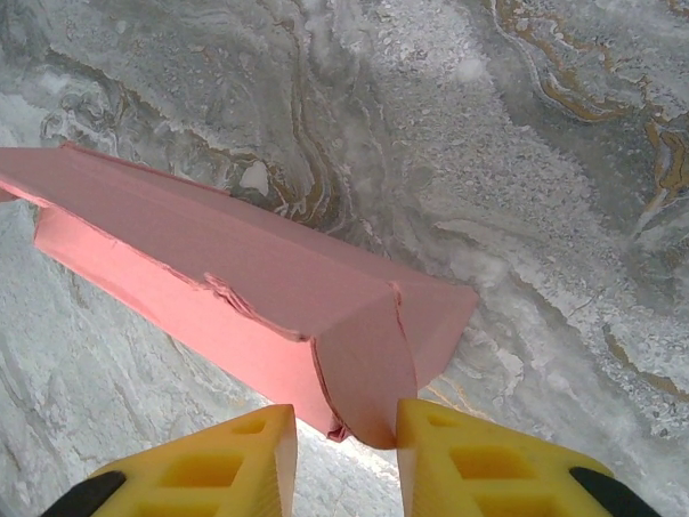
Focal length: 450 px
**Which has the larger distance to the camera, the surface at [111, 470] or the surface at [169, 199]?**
the surface at [169, 199]

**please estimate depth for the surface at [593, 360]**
about 17.7 cm

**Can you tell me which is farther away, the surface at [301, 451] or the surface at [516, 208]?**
the surface at [301, 451]

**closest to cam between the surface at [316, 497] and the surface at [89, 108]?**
the surface at [316, 497]

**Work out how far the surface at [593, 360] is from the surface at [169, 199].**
about 16.9 cm

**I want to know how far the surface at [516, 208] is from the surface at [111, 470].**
about 17.7 cm

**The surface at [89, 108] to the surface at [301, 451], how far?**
about 29.0 cm

